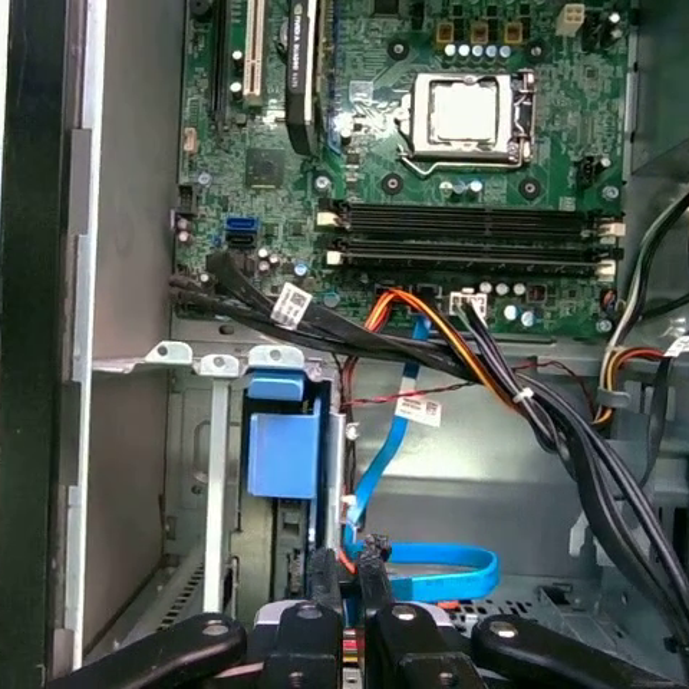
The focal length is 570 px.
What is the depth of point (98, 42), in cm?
17.0
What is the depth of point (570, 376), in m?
0.32
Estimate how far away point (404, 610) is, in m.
0.12
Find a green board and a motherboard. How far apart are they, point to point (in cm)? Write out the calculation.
Green board: pixel (243, 168), depth ≈ 31.7 cm
Motherboard: pixel (424, 147), depth ≈ 30.7 cm
Difference in the image plane ≈ 9.9 cm
Depth difference = 31.7 − 30.7 = 1.0 cm
Total distance = √(difference in the image plane² + depth difference²) = √(9.9² + 1.0²) = 10.0 cm
